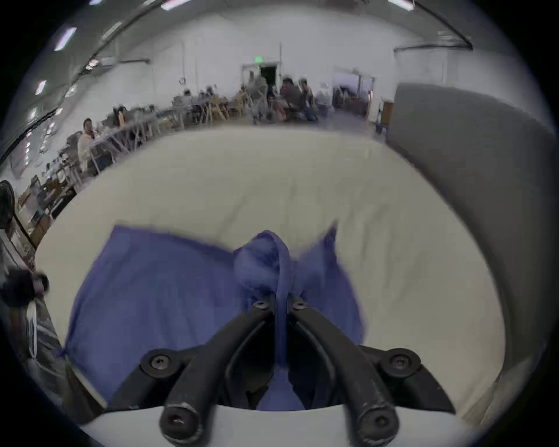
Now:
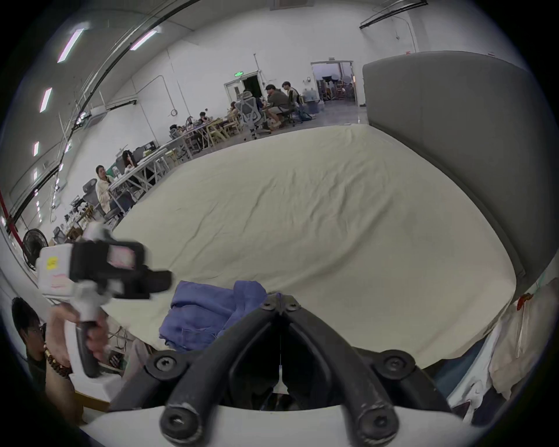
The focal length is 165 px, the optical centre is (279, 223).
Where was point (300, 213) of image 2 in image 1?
[289, 247]
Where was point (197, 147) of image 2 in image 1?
[194, 121]
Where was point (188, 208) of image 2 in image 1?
[146, 192]
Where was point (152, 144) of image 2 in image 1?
[151, 107]
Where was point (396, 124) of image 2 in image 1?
[419, 152]
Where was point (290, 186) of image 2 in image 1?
[282, 196]
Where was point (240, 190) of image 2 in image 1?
[214, 183]
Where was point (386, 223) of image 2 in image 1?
[409, 293]
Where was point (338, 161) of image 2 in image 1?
[350, 176]
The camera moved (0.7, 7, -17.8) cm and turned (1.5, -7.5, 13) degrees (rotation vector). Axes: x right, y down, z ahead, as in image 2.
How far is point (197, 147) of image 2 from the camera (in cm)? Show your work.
Same point in image 1: (194, 121)
Lens distortion: too large to triangulate
Depth ≈ 461.9 cm
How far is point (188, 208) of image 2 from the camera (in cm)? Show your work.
Same point in image 1: (146, 192)
Lens distortion: too large to triangulate
Depth ≈ 67.0 cm
